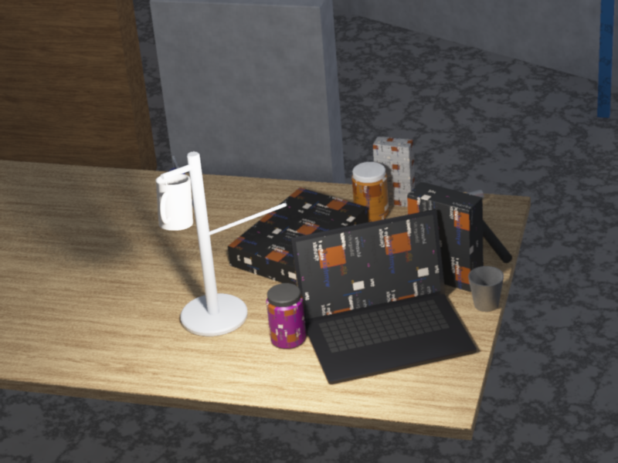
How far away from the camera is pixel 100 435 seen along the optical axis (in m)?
4.464

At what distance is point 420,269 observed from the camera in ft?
10.981

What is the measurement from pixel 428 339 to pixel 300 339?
273 millimetres

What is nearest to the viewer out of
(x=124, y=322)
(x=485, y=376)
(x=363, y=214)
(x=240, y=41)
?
(x=485, y=376)

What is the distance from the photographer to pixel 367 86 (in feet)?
20.386

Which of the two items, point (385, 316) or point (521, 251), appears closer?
point (385, 316)

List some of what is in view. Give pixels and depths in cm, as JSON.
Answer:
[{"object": "box", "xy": [292, 220], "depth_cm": 360.0}, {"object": "jar", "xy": [286, 315], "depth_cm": 321.8}]

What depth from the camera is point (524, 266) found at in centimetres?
503.8

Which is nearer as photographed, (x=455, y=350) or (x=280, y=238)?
(x=455, y=350)

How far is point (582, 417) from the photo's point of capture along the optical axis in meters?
4.375

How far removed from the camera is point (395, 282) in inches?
131.61

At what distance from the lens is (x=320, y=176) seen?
16.451 ft

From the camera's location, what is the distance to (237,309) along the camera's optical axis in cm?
338.5

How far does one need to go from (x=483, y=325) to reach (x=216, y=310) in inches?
23.12

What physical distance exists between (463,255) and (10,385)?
1.025m

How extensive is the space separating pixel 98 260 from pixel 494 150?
2422mm

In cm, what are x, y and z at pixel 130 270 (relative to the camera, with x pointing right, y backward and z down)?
(-41.8, -357.3, 9.2)

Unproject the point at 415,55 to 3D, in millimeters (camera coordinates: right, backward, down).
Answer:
(448, -6413, -741)
